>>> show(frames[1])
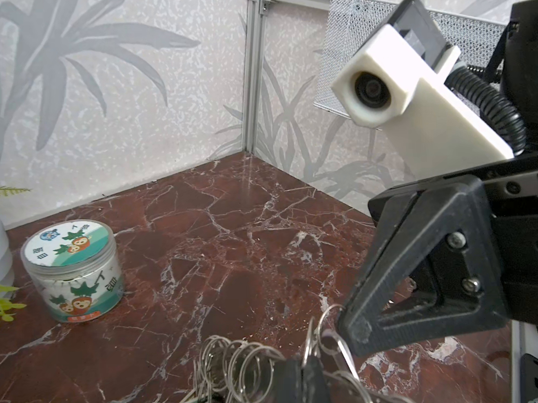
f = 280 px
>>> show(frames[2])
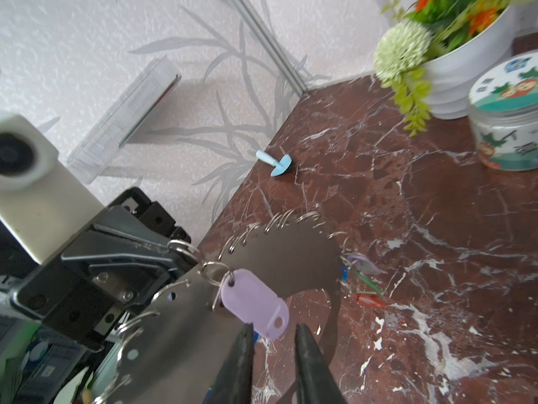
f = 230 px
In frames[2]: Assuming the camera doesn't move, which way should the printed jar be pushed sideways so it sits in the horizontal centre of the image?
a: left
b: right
a
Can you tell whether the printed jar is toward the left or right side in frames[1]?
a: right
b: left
b
